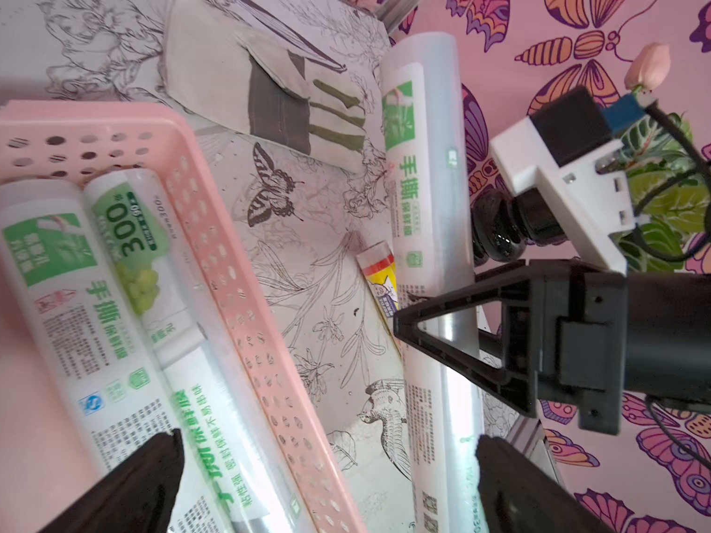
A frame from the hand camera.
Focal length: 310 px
**Question:** What's the hand-relative offset to the white roll at <421, 80>? Answer in mm. Number only. Positive means right and up and forward.
**Answer:** (+51, +100, +143)

**Question:** Sideways move to line up with the pink basket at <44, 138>, please. Answer in mm. Number only. Use signs: + is right.
**Answer:** -146

**Question:** Depth reading at the pink basket? Answer in mm. Number only.
**Answer:** 160

**Question:** Up or down, and how much, to bring the fingers in line with the pink basket in the wrist camera picture? Answer in mm. Number only. Count up as positive.
**Answer:** +74

